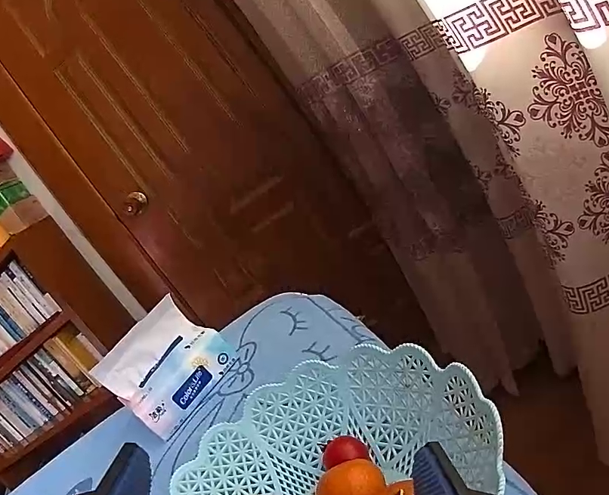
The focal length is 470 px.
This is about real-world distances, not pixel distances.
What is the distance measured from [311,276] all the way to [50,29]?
3.731ft

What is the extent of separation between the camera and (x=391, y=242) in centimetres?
113.6

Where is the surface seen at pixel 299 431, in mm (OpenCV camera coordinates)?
(-3, 126, 302)

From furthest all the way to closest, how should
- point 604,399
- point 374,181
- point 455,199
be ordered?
point 374,181, point 455,199, point 604,399

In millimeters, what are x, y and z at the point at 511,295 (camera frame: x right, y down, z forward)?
(471, 94, 979)

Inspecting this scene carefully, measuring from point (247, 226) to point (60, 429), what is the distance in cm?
92.2

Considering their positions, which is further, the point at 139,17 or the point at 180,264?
the point at 180,264

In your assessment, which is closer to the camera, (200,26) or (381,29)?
(381,29)

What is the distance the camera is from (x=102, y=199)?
1330 mm

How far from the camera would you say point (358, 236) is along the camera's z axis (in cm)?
140.2

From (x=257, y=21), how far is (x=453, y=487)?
3.470 feet

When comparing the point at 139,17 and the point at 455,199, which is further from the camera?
the point at 139,17

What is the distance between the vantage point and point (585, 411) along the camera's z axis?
866 mm

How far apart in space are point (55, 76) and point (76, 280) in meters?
0.638

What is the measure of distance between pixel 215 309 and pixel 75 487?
99.6 centimetres

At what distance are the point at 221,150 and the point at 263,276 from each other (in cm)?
40.6

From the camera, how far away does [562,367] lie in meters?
0.956

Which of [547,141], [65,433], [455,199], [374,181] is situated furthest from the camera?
[65,433]

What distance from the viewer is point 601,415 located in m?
0.674

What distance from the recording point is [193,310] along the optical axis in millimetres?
1449

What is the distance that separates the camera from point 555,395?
958 millimetres

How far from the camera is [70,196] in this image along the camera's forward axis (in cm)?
131.6

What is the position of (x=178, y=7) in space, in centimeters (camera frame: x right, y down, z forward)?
(-34.3, -70.8, 118.4)
